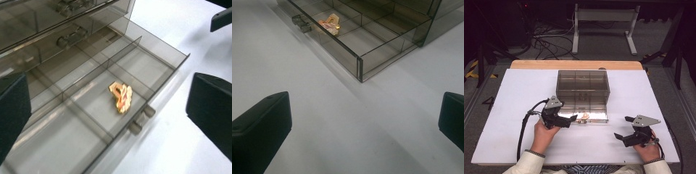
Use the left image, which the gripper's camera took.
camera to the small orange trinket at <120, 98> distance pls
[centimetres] 19.2cm
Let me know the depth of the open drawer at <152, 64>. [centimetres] 25.5cm
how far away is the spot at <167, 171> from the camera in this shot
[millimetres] 166mm
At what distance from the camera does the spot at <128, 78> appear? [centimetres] 22.8cm
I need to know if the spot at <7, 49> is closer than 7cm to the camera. no
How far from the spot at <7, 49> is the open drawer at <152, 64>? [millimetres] 184mm
